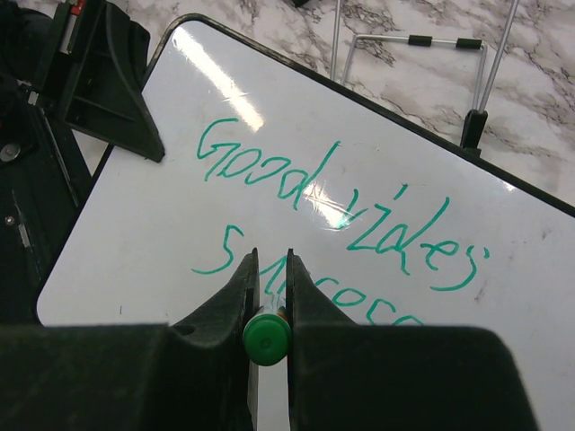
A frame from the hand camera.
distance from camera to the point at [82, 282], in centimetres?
About 29.4 cm
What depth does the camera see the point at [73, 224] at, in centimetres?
About 29.9 cm
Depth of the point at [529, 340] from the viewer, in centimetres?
About 22.6 cm
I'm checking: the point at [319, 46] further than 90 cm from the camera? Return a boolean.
False
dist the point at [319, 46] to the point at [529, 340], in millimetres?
About 388 mm
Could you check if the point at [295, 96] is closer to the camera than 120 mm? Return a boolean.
False
